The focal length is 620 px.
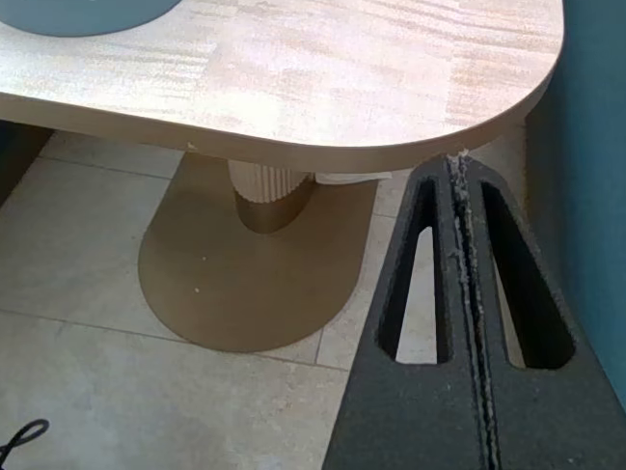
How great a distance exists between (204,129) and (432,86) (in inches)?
4.86

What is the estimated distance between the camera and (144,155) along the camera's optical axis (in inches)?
50.39

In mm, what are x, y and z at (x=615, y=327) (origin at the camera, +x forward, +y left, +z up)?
(608, -308, -95)

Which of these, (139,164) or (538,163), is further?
(139,164)

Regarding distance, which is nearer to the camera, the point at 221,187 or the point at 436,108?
the point at 436,108

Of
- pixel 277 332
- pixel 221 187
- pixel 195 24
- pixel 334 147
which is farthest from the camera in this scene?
pixel 221 187

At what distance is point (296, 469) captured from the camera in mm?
939

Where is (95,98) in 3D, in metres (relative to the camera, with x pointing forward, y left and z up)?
(0.323, 0.108, 0.068)

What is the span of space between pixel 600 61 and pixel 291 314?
2.074 ft

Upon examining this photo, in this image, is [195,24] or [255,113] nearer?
[255,113]

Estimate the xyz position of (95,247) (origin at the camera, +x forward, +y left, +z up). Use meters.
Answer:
(1.149, 0.377, -0.019)

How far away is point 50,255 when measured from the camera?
1.14 m

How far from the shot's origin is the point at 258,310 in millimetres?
1082

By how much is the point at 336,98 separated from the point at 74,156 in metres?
1.06

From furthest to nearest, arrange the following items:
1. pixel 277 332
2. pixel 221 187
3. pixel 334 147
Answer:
pixel 221 187 → pixel 277 332 → pixel 334 147

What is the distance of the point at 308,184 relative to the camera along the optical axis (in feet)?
3.88

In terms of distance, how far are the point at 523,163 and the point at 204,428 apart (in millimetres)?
721

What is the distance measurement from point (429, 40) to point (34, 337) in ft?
2.95

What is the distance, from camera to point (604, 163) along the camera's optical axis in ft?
2.39

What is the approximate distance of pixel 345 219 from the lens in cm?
118.9

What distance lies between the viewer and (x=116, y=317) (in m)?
1.07

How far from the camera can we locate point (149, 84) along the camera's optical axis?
331 mm

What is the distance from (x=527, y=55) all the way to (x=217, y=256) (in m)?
0.85
